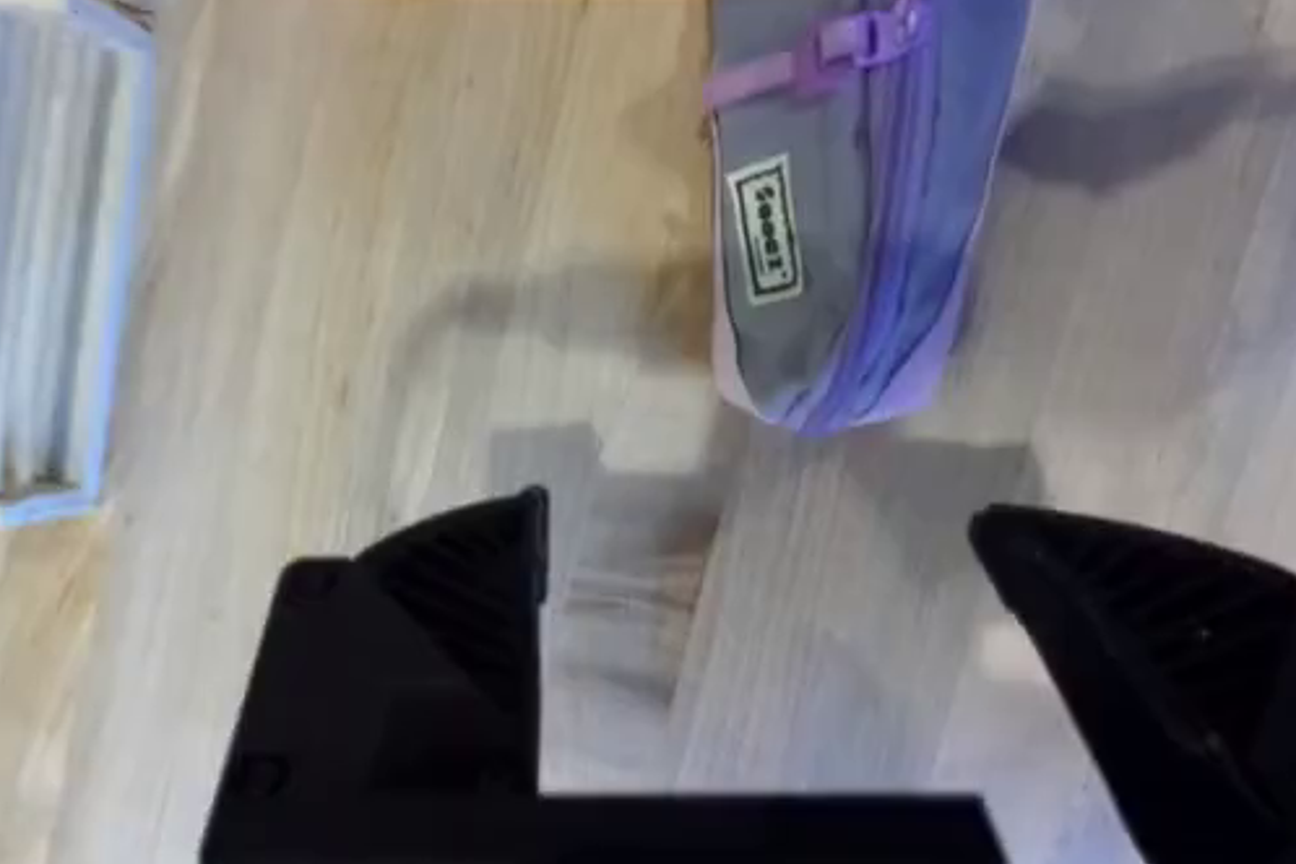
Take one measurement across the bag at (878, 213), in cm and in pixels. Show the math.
True size ~ 7.6 cm
Edges: (714, 213), (985, 213)
Size in pixels = 985 - 714 = 271 px
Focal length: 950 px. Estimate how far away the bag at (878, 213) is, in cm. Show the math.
Distance = focal length * true size / size in pixels = 950 * 7.6 / 271 = 26.6 cm
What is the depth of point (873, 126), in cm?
23.8
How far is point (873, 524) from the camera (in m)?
0.327
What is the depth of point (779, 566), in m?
0.333
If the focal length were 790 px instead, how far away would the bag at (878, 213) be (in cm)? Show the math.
Distance = focal length * true size / size in pixels = 790 * 7.6 / 271 = 22.2 cm
